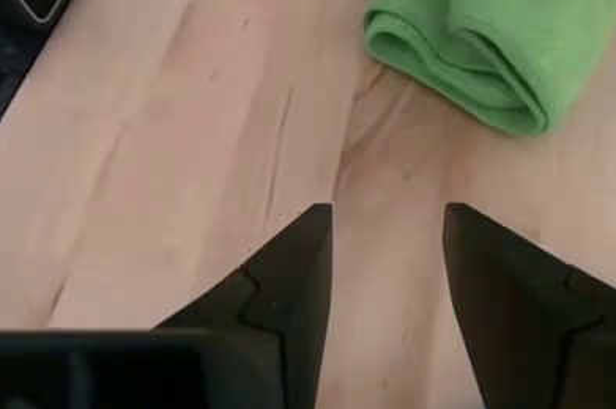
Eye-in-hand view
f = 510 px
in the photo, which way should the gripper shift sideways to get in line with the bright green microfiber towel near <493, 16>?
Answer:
right
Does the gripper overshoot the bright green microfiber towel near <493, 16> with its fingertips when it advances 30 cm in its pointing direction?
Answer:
Yes.
